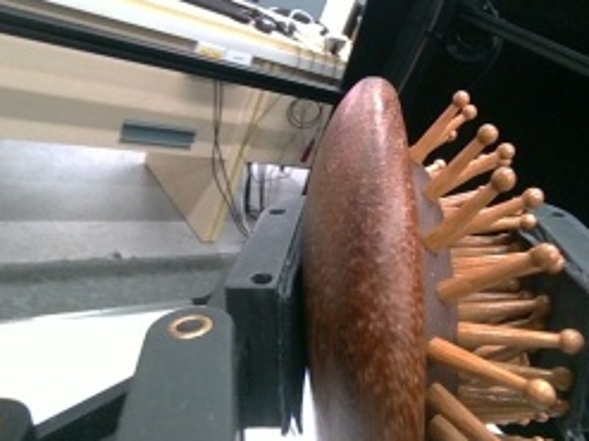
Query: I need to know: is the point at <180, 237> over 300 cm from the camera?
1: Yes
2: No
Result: 2: No
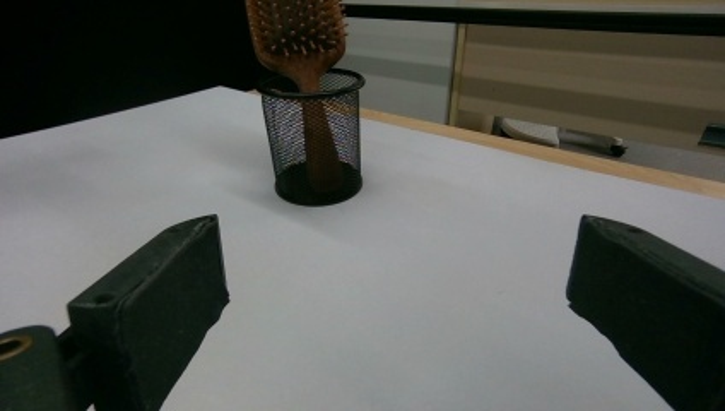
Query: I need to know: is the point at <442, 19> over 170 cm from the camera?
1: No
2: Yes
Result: 1: No
